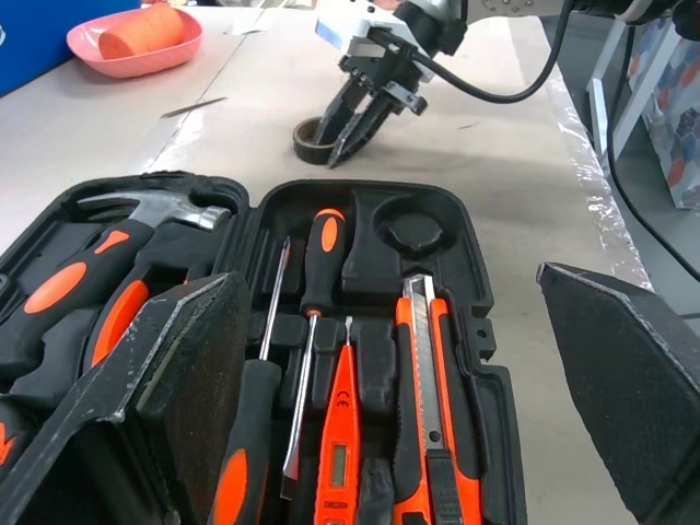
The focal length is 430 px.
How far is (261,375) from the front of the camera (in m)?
0.20

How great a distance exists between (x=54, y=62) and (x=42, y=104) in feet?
0.19

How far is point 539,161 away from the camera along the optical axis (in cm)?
35.3

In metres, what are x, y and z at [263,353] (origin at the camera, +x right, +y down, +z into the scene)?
(-0.044, 0.045, 0.216)

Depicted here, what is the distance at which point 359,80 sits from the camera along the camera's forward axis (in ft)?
1.04

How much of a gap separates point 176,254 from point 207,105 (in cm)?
23.3

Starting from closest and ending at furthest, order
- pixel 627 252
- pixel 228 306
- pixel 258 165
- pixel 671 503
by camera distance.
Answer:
pixel 671 503 → pixel 228 306 → pixel 627 252 → pixel 258 165

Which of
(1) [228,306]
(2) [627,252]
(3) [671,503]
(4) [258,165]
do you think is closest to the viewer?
(3) [671,503]

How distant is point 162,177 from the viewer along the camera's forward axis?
0.30 m

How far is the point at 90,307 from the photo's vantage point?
232 millimetres

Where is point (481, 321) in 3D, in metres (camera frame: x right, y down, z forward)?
(0.068, 0.029, 0.224)

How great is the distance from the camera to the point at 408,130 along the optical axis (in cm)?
38.5

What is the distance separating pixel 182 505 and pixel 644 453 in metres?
0.07

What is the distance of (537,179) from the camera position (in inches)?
13.25

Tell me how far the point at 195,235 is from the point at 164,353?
223 millimetres

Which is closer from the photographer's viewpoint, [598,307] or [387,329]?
[598,307]

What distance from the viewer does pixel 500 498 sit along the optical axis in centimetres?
17.3

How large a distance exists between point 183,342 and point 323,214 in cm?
22.1

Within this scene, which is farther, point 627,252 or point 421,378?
point 627,252

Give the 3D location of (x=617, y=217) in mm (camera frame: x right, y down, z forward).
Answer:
(194, -34, 312)

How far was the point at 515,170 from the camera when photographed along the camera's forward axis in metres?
0.34

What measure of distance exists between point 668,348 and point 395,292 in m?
0.19
